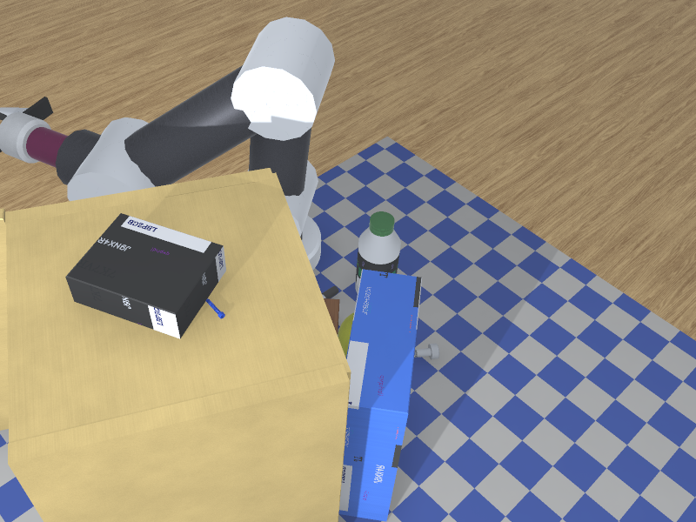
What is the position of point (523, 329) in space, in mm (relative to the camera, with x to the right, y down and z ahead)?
(224, 87, 944)

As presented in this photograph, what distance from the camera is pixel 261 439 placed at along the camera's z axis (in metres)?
0.536

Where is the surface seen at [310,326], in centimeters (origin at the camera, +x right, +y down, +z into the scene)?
(-2.8, 4.8, 54.6)

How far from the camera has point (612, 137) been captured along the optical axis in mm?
2259

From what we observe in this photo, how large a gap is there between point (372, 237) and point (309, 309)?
0.349 meters

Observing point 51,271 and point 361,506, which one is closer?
point 51,271

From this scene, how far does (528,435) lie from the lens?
0.841 metres

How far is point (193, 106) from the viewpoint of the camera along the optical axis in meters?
0.796

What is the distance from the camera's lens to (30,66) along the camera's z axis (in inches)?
93.38

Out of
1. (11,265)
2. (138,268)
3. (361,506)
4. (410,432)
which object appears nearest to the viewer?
(138,268)

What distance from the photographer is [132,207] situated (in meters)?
0.622

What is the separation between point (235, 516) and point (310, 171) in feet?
1.530

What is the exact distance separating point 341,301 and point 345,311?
1.8cm

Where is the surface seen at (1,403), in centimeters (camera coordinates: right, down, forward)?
(-36.5, 15.0, 77.8)

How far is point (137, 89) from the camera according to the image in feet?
7.596

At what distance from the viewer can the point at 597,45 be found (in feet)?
8.579

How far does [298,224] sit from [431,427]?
0.935 feet

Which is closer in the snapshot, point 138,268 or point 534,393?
point 138,268

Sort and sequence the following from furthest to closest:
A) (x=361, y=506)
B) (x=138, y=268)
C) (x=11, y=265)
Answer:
(x=361, y=506) > (x=11, y=265) > (x=138, y=268)

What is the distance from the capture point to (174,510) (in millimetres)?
573

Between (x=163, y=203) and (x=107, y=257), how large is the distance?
9.9 centimetres

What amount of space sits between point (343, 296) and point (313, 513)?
35.8 cm
